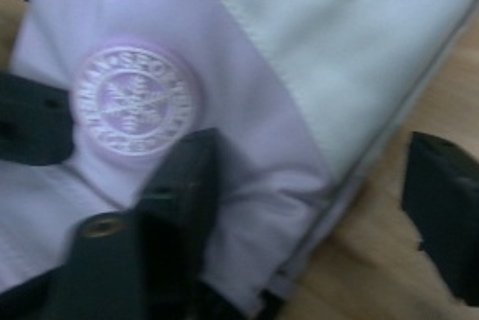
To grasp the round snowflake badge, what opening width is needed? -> 27 millimeters
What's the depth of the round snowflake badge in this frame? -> 88 millimeters
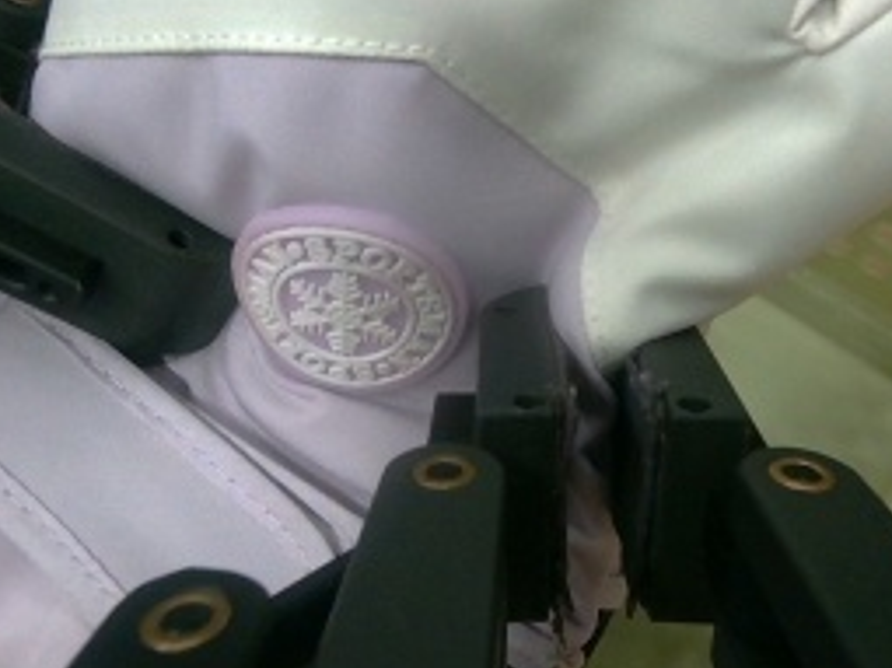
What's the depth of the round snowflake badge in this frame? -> 89 millimeters
